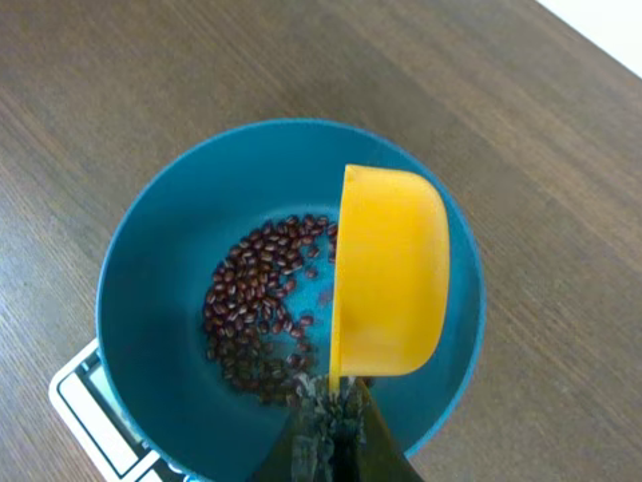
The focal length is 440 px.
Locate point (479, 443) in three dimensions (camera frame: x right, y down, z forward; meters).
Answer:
(0.098, 0.124, 0.261)

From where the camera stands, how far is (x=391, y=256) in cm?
9.4

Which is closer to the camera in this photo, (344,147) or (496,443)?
(344,147)

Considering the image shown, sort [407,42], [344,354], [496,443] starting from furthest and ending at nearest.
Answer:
[407,42] > [496,443] > [344,354]

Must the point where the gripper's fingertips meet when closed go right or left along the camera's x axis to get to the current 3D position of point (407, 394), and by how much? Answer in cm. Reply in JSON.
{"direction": "right", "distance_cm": 3.6}

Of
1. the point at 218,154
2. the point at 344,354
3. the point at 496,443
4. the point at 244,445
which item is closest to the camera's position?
the point at 344,354

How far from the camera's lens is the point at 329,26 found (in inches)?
14.60

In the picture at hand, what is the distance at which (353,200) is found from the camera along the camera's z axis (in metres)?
0.099

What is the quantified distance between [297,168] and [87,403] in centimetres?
18.3

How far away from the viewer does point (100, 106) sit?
34.5 cm

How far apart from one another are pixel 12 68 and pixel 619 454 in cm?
52.0

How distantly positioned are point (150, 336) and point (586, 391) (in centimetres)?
26.4

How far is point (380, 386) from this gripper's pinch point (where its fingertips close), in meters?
0.138

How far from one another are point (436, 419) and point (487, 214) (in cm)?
18.4

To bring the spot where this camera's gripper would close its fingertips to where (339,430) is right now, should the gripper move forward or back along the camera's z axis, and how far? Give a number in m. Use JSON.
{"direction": "back", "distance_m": 0.019}

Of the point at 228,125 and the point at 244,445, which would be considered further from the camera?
the point at 228,125

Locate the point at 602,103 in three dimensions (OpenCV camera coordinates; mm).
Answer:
(231, -113, 342)

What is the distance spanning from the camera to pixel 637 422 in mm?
263

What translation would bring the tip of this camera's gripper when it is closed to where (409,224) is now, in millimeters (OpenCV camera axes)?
(16, -38, 2)

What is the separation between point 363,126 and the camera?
1.105 feet

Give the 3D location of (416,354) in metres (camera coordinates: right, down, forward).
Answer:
(0.021, 0.025, 0.096)

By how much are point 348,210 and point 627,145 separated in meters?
0.339

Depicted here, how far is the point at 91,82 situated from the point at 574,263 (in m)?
0.393

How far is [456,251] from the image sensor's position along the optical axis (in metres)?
0.201

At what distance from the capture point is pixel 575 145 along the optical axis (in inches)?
12.99

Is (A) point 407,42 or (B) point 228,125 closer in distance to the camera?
(B) point 228,125

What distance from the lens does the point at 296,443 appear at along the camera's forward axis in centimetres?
6.4
